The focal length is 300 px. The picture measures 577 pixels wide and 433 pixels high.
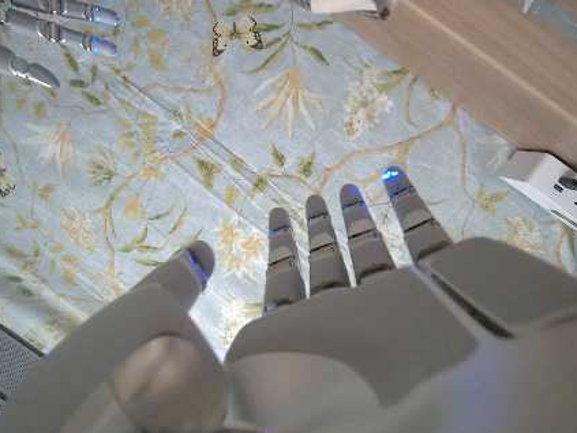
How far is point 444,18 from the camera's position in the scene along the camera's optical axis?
282 mm

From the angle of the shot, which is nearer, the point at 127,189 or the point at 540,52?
the point at 540,52

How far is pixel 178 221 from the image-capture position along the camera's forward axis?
22.09 inches

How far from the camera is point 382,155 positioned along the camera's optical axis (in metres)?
0.49

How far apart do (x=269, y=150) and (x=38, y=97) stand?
43.1 cm

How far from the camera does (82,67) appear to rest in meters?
0.54

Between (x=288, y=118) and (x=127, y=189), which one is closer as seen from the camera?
(x=288, y=118)

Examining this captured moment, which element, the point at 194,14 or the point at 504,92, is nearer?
the point at 504,92

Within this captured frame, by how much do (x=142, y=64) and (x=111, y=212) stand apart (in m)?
0.25

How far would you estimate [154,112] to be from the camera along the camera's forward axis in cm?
53.0

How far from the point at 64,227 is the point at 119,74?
29.3cm

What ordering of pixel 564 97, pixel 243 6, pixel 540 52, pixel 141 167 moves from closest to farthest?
pixel 540 52, pixel 564 97, pixel 243 6, pixel 141 167

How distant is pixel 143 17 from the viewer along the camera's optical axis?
50.3 centimetres

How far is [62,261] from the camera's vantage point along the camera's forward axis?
2.021ft

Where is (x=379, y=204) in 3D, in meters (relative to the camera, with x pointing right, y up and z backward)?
(0.153, 0.018, -0.502)

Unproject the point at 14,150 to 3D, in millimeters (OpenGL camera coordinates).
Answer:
(-518, 114, -587)

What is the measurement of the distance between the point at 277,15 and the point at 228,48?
0.09 m

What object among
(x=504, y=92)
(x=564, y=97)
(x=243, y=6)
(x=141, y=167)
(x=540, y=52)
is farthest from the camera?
(x=141, y=167)

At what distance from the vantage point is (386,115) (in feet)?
1.56

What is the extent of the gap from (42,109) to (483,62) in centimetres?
69.2

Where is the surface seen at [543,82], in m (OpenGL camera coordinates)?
(0.231, 0.111, -0.272)

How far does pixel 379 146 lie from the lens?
48.6 centimetres

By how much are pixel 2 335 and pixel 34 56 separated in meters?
1.38
